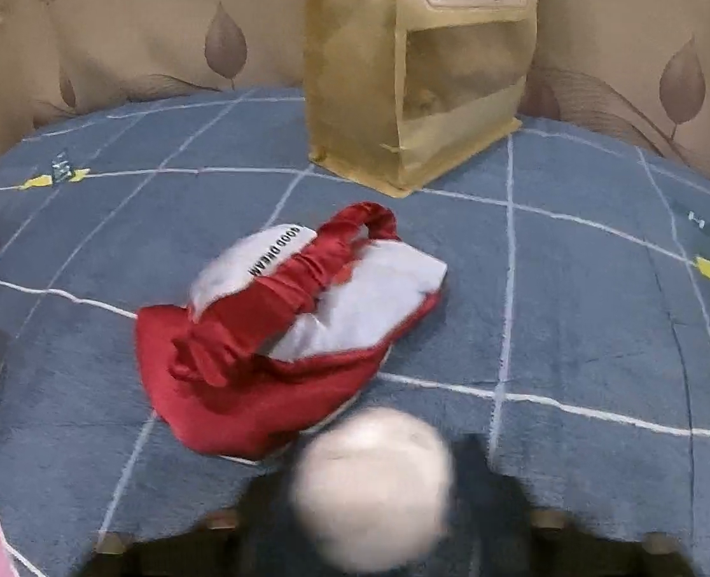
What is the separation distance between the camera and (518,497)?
0.266ft

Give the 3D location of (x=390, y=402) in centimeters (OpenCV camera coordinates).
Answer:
(1.2, 3.9, 13.0)

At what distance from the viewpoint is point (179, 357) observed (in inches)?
3.85

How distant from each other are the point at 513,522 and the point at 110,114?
0.552m

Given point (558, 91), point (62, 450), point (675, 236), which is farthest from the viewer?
point (558, 91)

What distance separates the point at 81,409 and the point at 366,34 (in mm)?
210

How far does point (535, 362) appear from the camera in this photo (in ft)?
0.449

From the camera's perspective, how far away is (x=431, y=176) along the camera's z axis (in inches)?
8.84

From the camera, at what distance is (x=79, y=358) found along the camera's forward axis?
0.150 m

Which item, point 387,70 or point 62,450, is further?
point 387,70

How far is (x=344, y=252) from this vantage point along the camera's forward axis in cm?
14.9

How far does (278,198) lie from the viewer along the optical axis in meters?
0.220

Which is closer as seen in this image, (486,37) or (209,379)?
(209,379)

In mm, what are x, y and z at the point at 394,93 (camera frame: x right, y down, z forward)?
(17, -94, 172)

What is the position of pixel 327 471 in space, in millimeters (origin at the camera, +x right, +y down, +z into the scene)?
(-7, 44, 88)

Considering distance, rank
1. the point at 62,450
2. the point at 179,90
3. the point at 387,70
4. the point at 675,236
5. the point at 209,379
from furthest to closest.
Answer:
the point at 179,90 → the point at 675,236 → the point at 387,70 → the point at 62,450 → the point at 209,379

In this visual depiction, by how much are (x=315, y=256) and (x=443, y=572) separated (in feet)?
0.387

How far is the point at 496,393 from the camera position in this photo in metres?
0.129

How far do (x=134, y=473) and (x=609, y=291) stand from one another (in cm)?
22.0

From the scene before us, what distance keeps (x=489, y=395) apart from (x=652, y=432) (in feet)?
0.233

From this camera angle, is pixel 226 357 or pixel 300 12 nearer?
pixel 226 357

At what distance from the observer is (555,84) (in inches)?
11.25

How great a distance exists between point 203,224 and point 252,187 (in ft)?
0.133
